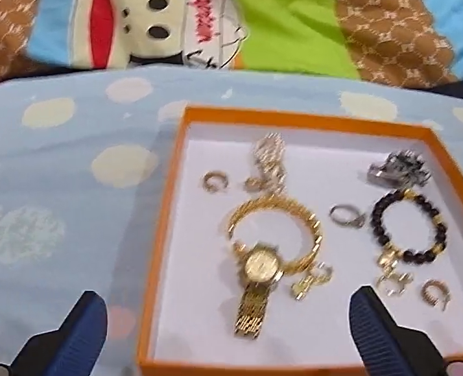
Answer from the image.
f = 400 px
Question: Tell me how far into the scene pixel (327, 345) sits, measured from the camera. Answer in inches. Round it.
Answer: Somewhere near 7 inches.

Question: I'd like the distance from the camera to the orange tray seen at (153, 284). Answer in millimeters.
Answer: Approximately 181 millimeters.

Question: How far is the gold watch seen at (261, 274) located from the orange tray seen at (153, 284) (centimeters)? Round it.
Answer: It comes to 6 centimeters.

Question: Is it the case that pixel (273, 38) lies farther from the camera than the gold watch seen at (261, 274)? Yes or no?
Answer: yes

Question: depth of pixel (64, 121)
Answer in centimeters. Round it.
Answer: Roughly 33 centimeters from the viewpoint.

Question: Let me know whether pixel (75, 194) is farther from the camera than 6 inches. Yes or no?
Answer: yes

